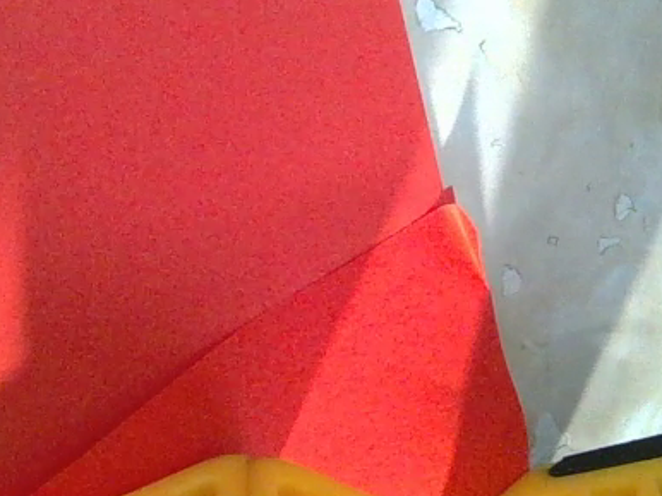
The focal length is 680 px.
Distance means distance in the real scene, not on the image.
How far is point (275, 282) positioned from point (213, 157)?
2.0 centimetres

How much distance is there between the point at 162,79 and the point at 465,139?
61 mm

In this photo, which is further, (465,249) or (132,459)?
(465,249)

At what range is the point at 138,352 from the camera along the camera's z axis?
7.9 cm

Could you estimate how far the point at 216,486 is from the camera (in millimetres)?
81

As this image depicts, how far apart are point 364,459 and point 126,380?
47 millimetres

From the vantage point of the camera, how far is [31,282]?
0.069m

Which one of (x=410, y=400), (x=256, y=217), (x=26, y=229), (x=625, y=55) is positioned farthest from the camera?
(x=625, y=55)

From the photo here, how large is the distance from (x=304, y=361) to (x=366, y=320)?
0.013 meters

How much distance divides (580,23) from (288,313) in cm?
9.1

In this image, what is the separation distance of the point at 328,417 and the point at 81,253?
48mm

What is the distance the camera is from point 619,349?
178mm

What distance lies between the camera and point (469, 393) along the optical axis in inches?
4.97

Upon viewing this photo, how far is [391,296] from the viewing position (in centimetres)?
10.9

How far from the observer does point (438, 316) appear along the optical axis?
0.117m

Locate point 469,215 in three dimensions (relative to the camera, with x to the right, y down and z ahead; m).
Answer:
(0.024, -0.006, 0.124)

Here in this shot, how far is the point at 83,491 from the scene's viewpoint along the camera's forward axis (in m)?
0.076

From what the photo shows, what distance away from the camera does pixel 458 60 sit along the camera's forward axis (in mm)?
116

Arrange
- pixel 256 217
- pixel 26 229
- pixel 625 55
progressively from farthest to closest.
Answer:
pixel 625 55
pixel 256 217
pixel 26 229

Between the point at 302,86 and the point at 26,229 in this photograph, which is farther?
the point at 302,86

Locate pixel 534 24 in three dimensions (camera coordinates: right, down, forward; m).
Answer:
(0.037, -0.041, 0.130)

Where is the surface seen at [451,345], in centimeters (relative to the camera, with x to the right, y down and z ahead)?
(2.1, 1.7, 12.1)

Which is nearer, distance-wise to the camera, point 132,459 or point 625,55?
point 132,459
